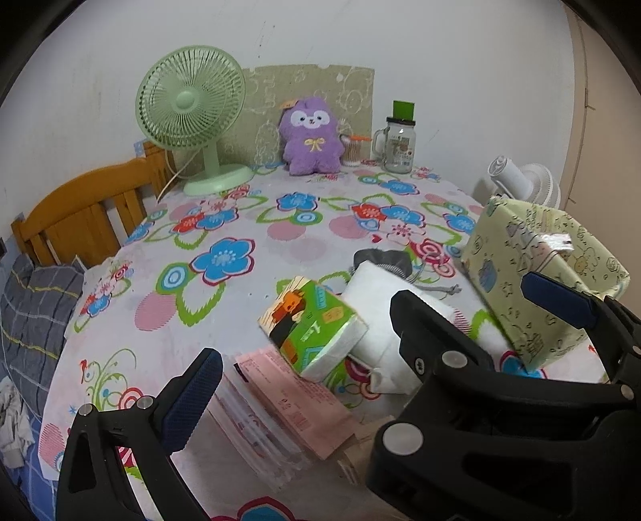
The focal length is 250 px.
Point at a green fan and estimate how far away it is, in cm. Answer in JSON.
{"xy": [192, 116], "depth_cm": 32.6}
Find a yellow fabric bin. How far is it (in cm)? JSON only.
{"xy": [509, 273], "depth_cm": 18.4}
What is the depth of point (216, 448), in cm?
12.9
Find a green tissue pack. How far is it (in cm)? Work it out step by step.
Pixel: (317, 327)
Edges: (285, 359), (337, 295)
Span in pixels = sqrt((337 - 285)^2 + (359 - 295)^2) = 82 px
True span: about 5.7 cm
Depth = focal length * true span / span in pixels = 250 * 5.7 / 82 = 17.4 cm
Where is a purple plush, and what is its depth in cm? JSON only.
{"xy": [311, 138], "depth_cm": 49.1}
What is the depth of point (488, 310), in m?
0.221
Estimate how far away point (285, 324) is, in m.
0.178
